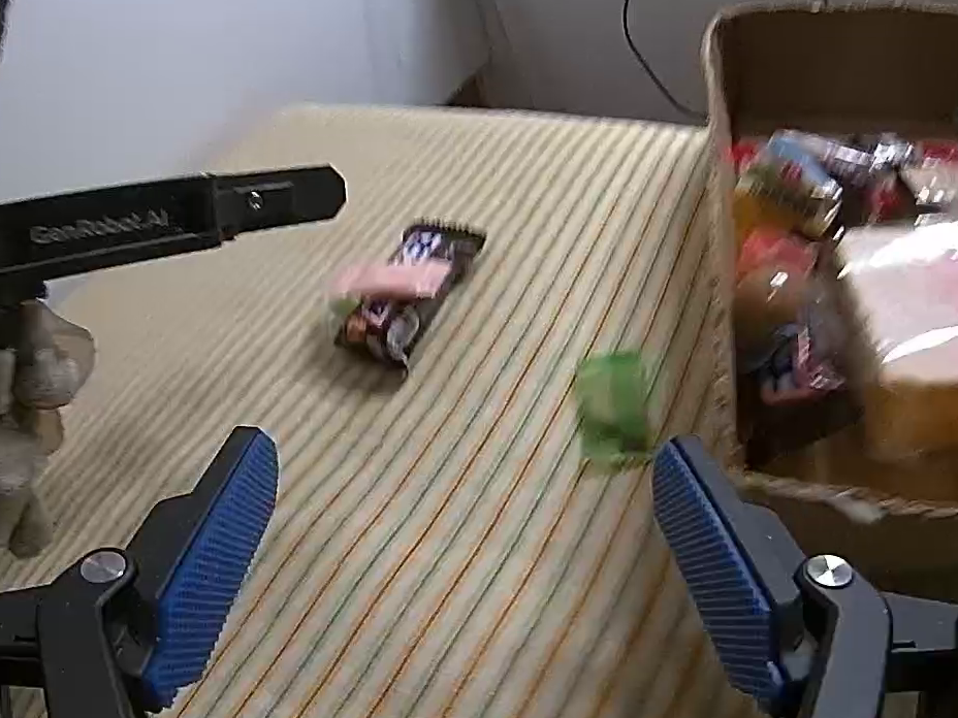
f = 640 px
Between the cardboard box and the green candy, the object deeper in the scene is the cardboard box.
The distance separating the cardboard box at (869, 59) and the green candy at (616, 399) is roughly twenty-two centimetres.
